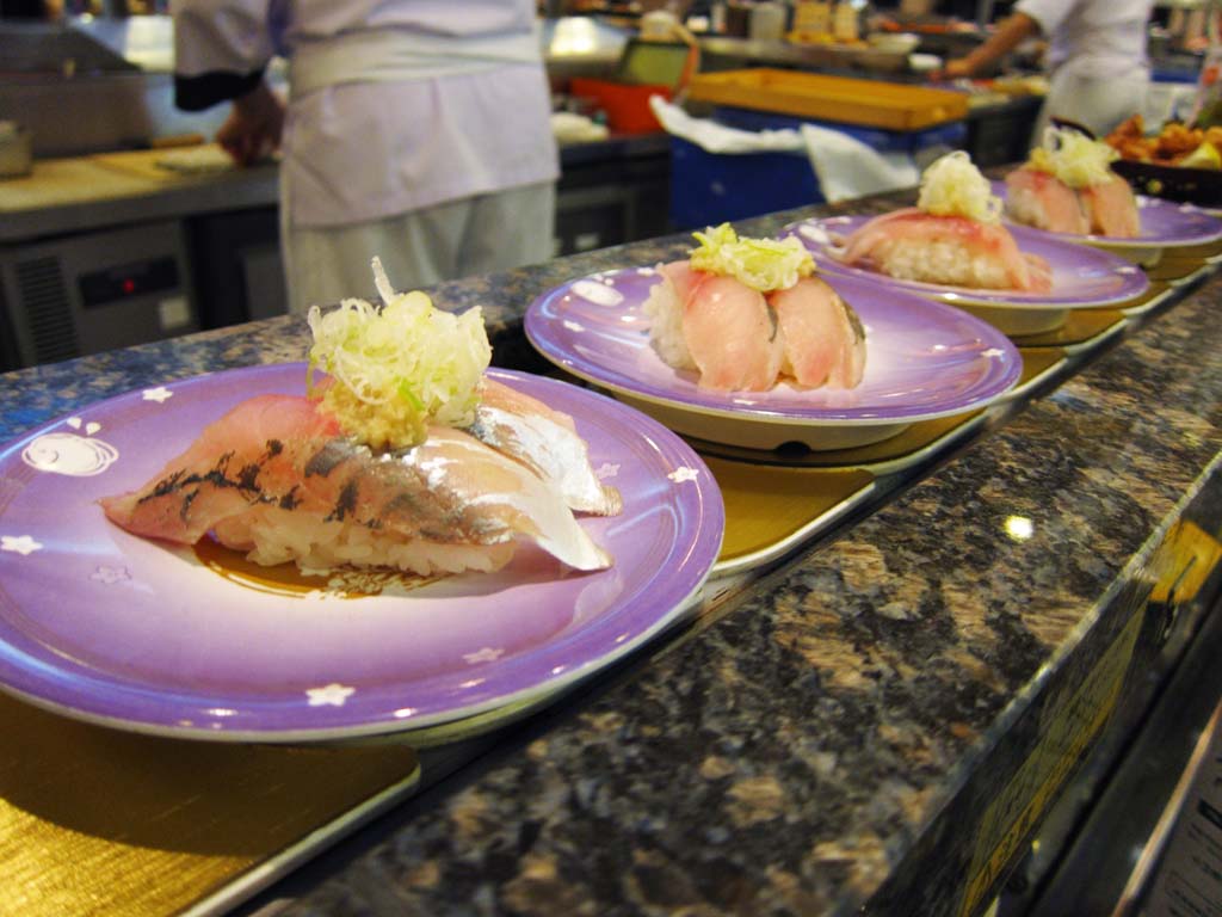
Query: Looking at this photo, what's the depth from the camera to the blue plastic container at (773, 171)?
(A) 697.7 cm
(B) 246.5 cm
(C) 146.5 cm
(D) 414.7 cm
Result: (B)
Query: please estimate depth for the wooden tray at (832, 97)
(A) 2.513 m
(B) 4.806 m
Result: (A)
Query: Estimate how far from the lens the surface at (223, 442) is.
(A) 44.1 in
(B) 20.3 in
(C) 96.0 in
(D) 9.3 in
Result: (A)
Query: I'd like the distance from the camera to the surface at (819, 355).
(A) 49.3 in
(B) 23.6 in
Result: (A)
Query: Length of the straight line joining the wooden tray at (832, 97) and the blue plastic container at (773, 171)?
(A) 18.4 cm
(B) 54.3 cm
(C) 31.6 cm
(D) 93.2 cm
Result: (A)
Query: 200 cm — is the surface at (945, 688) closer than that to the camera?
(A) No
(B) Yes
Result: (B)
